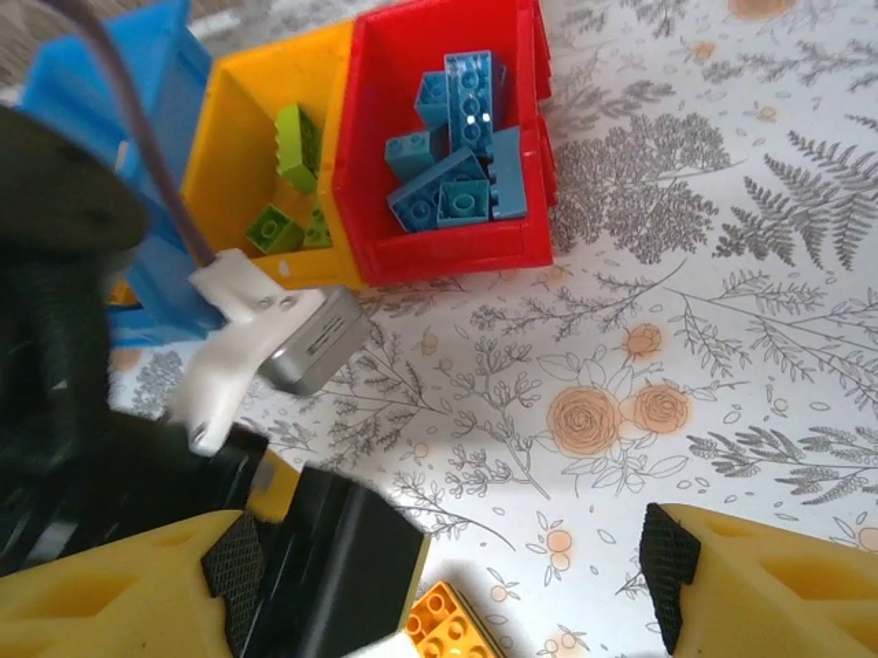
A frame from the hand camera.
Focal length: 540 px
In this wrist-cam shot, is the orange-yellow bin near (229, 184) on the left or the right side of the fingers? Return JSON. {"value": "left"}
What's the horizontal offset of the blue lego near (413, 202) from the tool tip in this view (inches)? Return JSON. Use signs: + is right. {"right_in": -0.7}
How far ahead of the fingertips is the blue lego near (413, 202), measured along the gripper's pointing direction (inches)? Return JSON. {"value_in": 11.2}
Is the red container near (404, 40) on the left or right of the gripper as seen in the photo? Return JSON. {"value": "left"}
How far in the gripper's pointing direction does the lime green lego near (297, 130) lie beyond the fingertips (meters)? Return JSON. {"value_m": 0.367}
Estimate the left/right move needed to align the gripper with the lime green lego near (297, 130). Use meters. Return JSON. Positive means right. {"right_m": -0.110}
